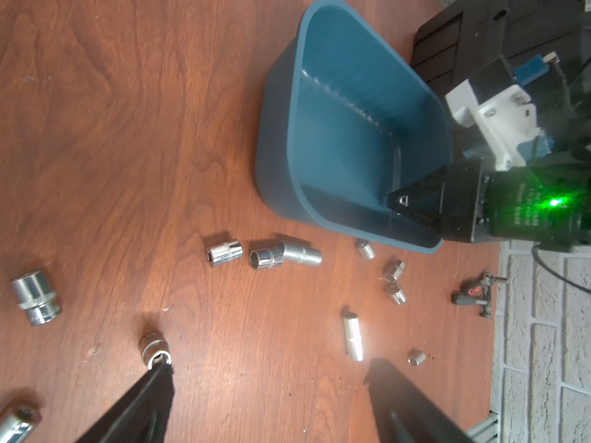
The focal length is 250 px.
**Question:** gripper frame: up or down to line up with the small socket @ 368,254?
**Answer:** down

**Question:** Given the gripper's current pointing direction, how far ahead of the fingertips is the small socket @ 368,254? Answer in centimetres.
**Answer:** 18.6

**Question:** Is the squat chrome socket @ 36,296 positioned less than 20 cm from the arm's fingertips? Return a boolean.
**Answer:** True

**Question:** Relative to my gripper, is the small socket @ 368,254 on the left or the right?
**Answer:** right

